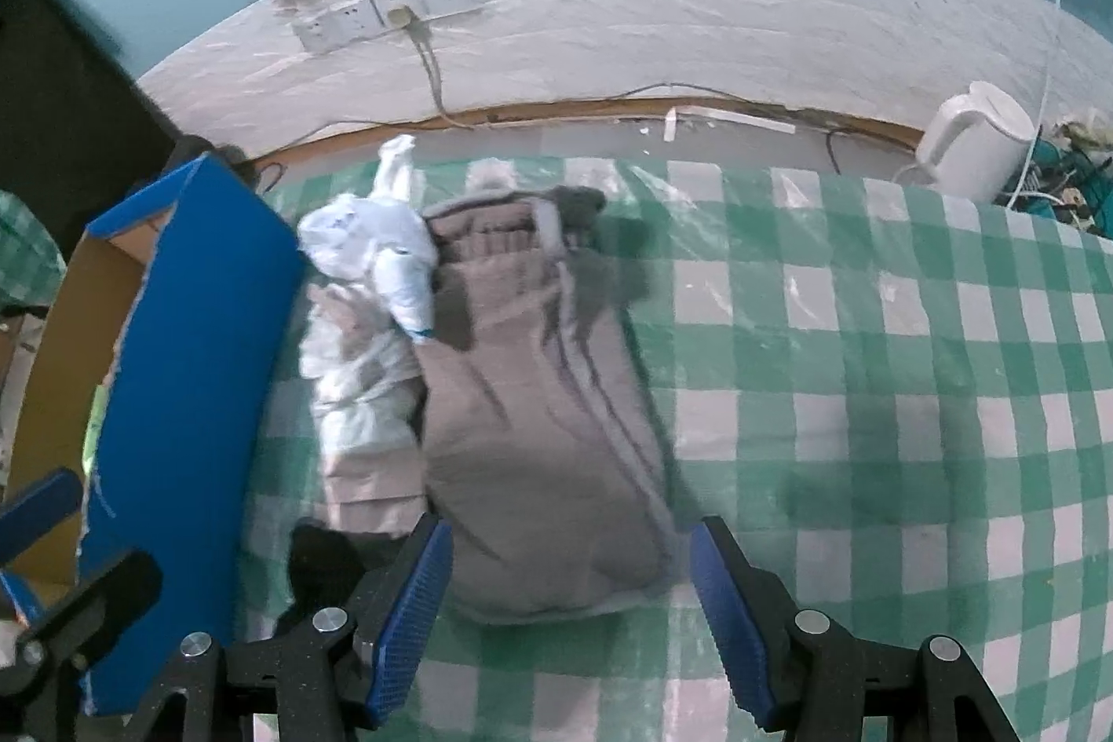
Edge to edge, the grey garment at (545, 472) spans 9.8 cm.
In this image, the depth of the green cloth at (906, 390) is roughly 21.4 cm.
